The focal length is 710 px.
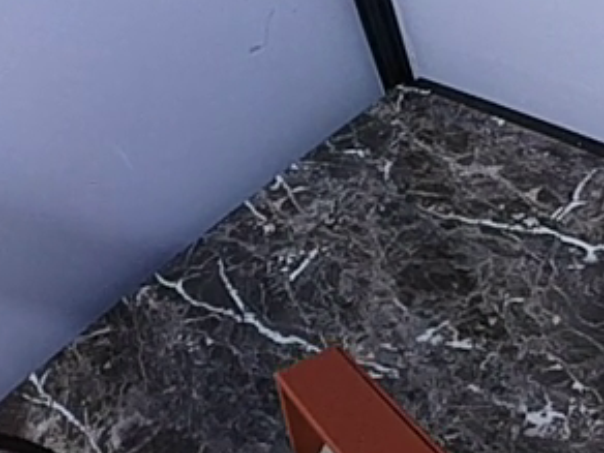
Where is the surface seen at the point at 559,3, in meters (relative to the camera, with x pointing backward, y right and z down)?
(-0.567, 0.220, -0.196)

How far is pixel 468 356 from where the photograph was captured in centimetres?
49.8

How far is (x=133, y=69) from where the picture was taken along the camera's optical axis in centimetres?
66.9

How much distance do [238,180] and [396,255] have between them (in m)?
0.253

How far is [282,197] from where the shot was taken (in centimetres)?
71.8

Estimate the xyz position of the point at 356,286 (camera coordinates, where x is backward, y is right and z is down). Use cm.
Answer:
(-59.0, 4.6, 5.0)

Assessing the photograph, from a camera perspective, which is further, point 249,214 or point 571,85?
point 249,214

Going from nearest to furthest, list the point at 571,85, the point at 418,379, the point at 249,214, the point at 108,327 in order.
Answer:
the point at 418,379 → the point at 571,85 → the point at 108,327 → the point at 249,214

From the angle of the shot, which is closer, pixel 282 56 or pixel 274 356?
pixel 274 356

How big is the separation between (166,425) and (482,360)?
256 mm

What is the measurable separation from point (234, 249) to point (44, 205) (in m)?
0.193

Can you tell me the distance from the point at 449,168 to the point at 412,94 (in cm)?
15.0

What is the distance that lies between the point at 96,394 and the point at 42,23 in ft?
1.084

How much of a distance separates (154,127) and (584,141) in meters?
0.424

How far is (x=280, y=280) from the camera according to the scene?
0.630 metres

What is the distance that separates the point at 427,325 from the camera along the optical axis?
1.751ft

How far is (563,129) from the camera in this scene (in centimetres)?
66.8

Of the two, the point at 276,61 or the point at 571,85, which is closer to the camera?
the point at 571,85

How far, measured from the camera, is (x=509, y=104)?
0.717m

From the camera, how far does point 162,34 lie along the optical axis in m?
0.672

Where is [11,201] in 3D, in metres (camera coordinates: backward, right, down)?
(-0.643, -0.279, -0.022)

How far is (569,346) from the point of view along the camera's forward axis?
0.470 m

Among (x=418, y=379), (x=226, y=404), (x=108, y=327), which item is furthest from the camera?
(x=108, y=327)
